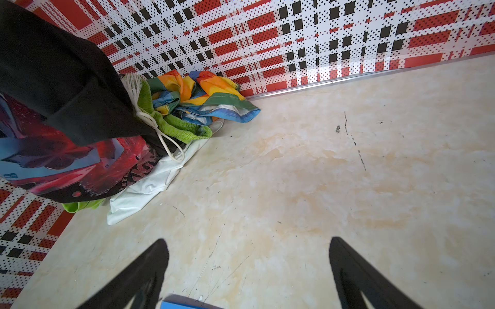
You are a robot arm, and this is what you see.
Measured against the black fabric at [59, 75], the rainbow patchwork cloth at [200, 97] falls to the right in the image.
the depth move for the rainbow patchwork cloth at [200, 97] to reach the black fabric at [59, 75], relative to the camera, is closer
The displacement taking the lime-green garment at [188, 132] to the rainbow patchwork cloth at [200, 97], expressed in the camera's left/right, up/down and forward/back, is 2 centimetres to the right, 9 centimetres up and 4 centimetres forward.
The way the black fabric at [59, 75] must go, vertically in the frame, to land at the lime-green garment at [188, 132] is down.
